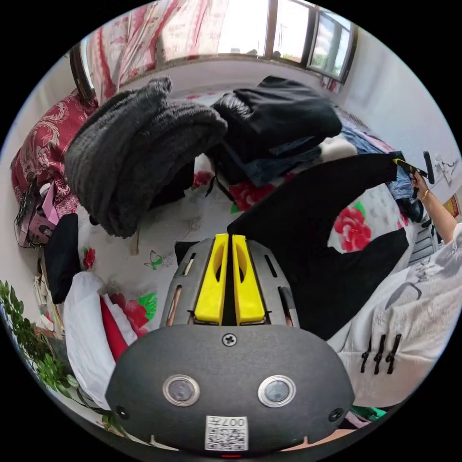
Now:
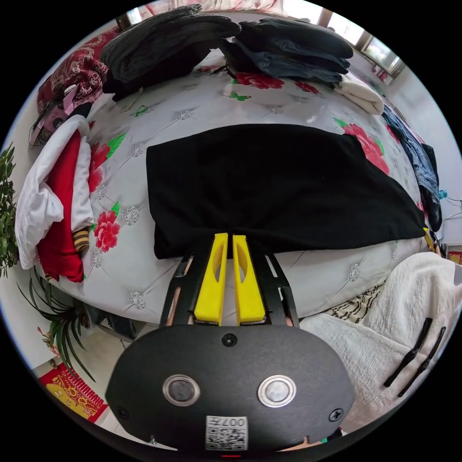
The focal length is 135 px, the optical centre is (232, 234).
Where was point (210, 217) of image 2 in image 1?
hidden
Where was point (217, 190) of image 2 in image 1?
hidden
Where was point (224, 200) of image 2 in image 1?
hidden
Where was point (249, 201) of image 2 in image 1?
hidden
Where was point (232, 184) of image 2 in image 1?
hidden
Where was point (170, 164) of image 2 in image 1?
hidden
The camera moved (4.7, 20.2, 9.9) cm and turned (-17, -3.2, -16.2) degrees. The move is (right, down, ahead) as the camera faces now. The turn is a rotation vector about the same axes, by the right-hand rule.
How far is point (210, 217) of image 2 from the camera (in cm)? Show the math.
Match in image 1: hidden, so can't triangulate
Depth by eye ≈ 16.4 cm
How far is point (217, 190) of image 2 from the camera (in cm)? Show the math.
Match in image 1: hidden, so can't triangulate
Depth by eye ≈ 16.6 cm
